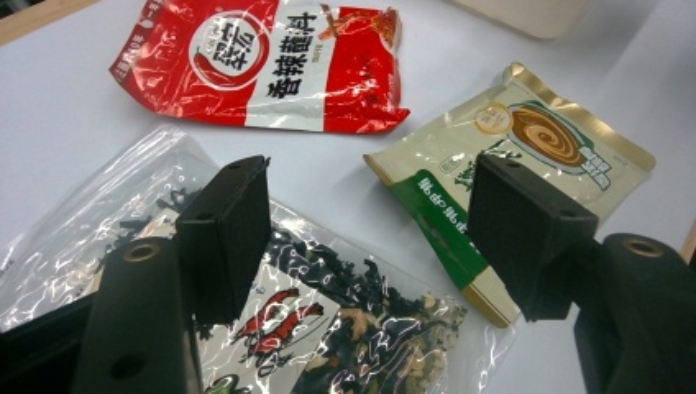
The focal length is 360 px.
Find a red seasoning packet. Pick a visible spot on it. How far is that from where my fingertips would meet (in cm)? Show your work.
Where the fingertips would meet: pixel (363, 181), depth ≈ 10.8 cm
Red seasoning packet: pixel (266, 63), depth ≈ 29.2 cm
Forward = object depth - fingertip depth = 29.2 - 10.8 = 18.4 cm
Right of the fingertips ≈ -7.1 cm
Down from the fingertips ≈ -10.6 cm
Total distance = √(forward² + right² + down²) = √(18.4² + (-7.1)² + (-10.6)²) = 22.4 cm
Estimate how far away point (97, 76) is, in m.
0.29
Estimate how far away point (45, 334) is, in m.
0.06
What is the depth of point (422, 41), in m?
0.33
